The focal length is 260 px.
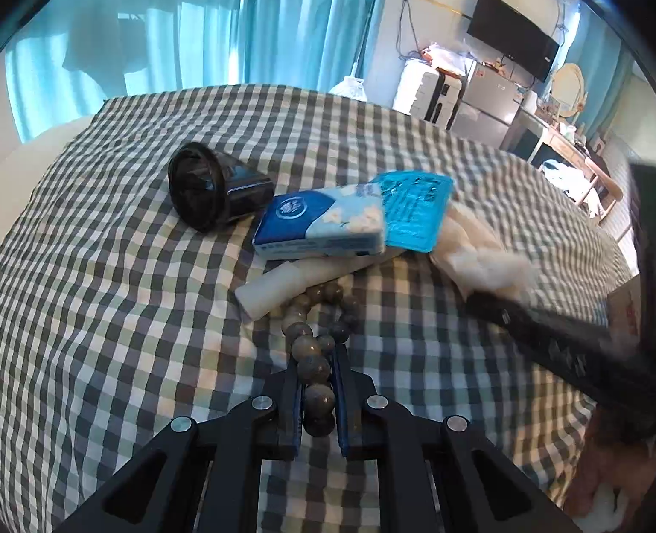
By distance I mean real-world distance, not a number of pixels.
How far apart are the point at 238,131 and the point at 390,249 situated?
0.611ft

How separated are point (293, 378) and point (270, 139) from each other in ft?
0.683

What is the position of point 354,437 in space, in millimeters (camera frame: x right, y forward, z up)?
(8, 64, -49)

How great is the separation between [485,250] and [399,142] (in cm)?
16.1

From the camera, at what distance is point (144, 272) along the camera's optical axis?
0.454ft

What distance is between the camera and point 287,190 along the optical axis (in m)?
0.193

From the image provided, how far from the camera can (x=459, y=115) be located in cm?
123.4

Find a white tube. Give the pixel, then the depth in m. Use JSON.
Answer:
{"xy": [275, 288], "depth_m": 0.138}

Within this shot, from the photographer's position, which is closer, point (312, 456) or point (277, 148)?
point (312, 456)

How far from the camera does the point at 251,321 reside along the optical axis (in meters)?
0.134

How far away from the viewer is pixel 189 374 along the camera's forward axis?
4.37 inches

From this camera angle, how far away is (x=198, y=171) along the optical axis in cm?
14.6

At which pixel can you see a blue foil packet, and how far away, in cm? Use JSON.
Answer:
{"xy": [414, 211], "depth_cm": 16.5}

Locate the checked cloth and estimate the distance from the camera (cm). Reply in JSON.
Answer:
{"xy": [112, 292], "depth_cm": 12.7}

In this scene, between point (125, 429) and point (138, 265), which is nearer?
point (125, 429)

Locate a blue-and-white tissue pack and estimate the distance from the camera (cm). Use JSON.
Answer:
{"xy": [322, 224], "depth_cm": 14.2}

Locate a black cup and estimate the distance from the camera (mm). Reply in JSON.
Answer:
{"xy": [215, 190], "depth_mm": 141}

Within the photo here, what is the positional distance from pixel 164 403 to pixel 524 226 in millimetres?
351

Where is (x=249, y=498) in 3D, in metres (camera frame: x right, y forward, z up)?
(-0.017, 0.039, -0.051)

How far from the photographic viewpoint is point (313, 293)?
0.151 m

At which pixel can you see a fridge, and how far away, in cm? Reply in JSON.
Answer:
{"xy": [489, 100], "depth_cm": 111.3}

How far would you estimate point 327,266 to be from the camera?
0.148m

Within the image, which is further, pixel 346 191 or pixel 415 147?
pixel 415 147
